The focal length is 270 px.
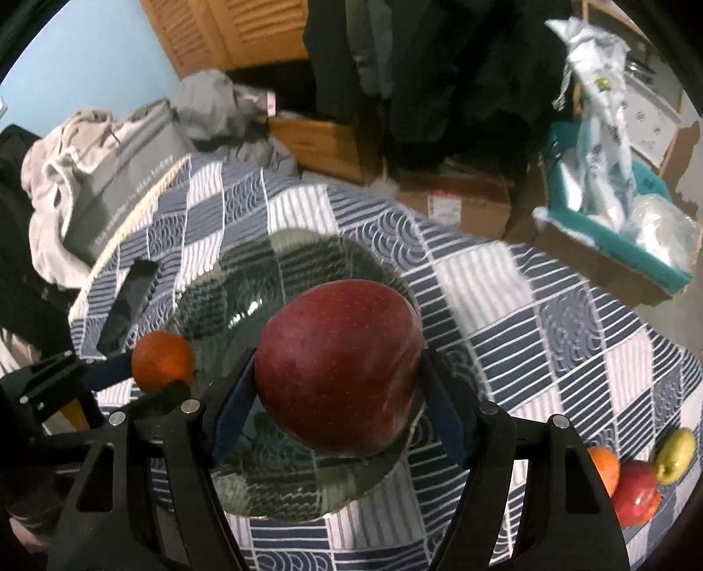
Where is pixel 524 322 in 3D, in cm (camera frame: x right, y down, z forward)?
(15.5, 3.2, 18.8)

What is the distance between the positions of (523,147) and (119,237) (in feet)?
2.525

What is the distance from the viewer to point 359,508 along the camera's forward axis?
0.152 metres

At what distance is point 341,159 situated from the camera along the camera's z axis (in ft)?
2.422

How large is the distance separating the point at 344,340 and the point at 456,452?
51 millimetres

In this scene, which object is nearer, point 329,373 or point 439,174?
point 329,373

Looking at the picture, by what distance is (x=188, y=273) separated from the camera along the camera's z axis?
0.314 m

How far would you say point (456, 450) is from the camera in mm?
65

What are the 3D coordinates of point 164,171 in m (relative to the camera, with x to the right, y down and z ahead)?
(-0.342, -0.219, 0.414)

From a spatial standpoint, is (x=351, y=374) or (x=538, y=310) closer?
(x=351, y=374)

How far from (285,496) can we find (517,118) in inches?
23.86

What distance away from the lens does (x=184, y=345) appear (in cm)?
14.7

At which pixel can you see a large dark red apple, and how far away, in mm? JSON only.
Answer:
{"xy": [338, 360], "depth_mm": 81}

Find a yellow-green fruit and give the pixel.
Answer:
(675, 448)

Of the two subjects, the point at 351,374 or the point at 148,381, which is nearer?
the point at 351,374

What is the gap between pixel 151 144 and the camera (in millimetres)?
374

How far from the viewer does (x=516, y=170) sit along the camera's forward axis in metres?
0.508

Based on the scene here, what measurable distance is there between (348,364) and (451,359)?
0.148 metres

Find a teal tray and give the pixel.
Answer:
(624,246)

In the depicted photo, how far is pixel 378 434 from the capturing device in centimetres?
8.5

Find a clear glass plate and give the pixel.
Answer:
(229, 281)

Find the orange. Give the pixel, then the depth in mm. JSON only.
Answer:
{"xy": [161, 361], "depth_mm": 131}
